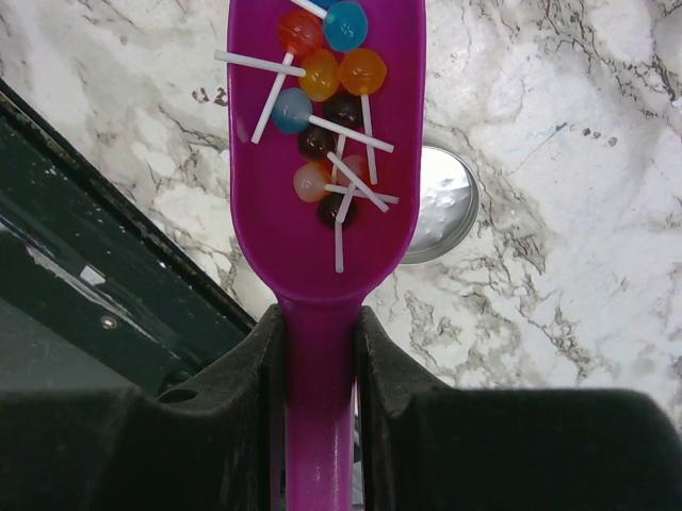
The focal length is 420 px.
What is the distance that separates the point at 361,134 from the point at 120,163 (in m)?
0.184

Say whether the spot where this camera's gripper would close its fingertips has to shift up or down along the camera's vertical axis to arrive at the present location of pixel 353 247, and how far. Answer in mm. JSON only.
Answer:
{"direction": "up", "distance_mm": 23}

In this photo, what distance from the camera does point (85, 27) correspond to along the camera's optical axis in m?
0.210

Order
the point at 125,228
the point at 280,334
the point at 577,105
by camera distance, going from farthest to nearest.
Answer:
the point at 125,228 > the point at 577,105 > the point at 280,334

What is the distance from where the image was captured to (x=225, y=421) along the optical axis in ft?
0.200

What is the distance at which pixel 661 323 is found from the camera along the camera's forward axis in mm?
341

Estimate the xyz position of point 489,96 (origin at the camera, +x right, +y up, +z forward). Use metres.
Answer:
(0.081, 0.091, 0.232)

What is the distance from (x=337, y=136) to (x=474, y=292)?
0.213m

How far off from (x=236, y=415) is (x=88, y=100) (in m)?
0.236

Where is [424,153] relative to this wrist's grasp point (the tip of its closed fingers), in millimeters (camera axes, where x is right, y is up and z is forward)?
(54, 82, 102)

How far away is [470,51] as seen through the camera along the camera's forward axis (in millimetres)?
219

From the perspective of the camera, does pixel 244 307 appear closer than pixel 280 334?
No

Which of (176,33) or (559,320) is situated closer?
(176,33)

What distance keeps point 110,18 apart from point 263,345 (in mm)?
202

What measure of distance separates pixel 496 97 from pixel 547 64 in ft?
0.098

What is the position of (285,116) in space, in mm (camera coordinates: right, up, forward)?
(-19, 46, 135)

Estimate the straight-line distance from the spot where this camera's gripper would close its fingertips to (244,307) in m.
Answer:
0.190

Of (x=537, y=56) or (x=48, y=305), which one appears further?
(x=48, y=305)

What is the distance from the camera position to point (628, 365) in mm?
373

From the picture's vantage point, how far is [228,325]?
33.4 cm

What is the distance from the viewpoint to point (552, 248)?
0.967 feet

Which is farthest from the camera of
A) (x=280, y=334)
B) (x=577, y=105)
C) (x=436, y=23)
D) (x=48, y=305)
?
(x=48, y=305)

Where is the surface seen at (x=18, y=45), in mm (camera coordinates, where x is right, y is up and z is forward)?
(-169, 110, 214)

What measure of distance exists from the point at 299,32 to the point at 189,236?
0.191 m

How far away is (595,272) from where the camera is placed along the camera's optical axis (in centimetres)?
30.8

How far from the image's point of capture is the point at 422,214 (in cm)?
27.6

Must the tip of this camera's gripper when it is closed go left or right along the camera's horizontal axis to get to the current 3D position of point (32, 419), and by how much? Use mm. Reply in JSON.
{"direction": "left", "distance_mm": 20}
